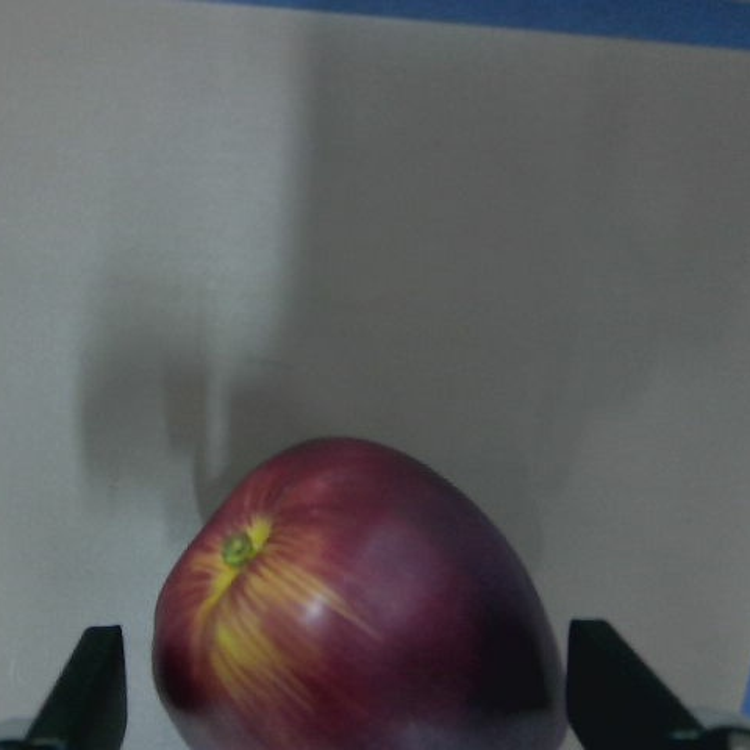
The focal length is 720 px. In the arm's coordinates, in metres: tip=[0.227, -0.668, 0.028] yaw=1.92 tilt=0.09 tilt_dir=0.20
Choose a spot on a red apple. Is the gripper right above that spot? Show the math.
Red apple: at (349, 608)
Where the gripper would land: (341, 637)
Gap right in the image ≈ 0.000 m
Gap up in the image ≈ 0.023 m
Image right, in the arm's axes = (cos(yaw), sin(yaw)) = (cos(1.92), sin(1.92)) = (-0.342, 0.940)
Image up, in the arm's axes = (-sin(yaw), cos(yaw)) = (-0.940, -0.342)
Move = gap right * image right + gap up * image up = 0.000 * (-0.342, 0.940) + 0.023 * (-0.940, -0.342) = (-0.022, -0.008) m
Goal = tip + move = (0.227, -0.668) + (-0.022, -0.008) = (0.205, -0.676) m
Distance to move = sqrt((-0.022)^2 + (-0.008)^2) = 0.023 m
Lined up (within 0.02 m)? 0.023 >= 0.02, so no
